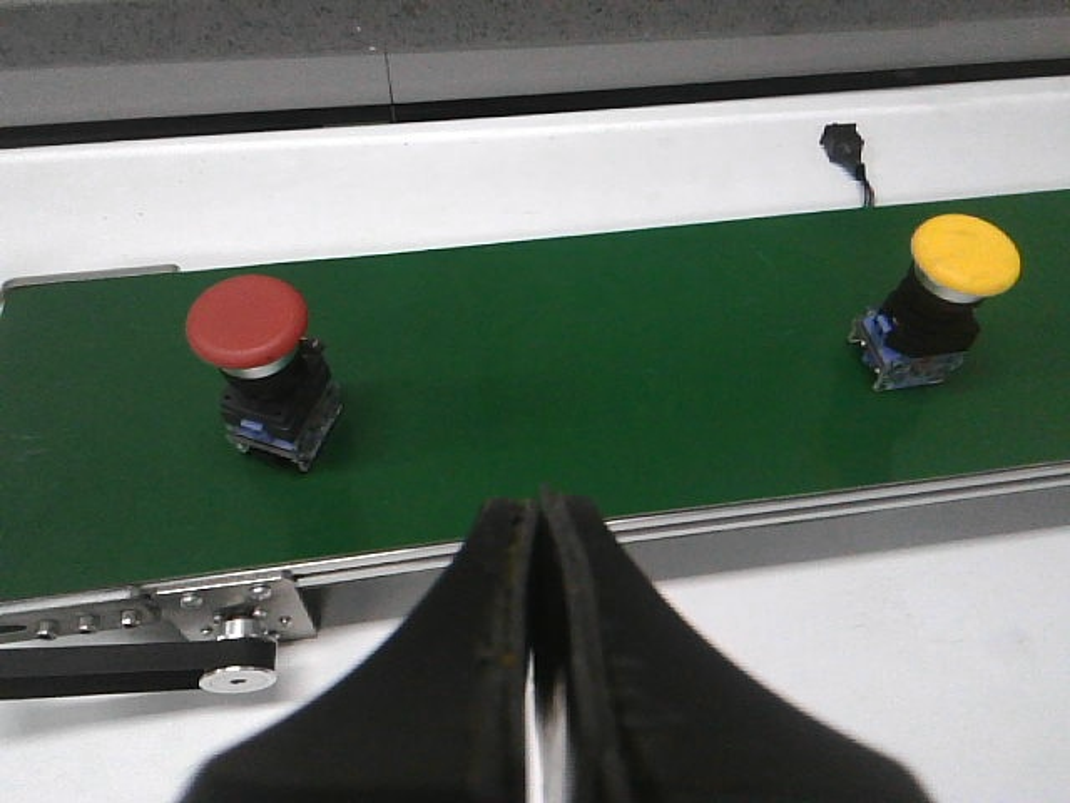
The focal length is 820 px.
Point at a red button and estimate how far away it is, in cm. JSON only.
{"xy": [246, 322], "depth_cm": 27.0}
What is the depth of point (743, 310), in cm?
37.4
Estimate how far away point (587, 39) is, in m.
0.507
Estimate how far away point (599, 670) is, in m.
0.073
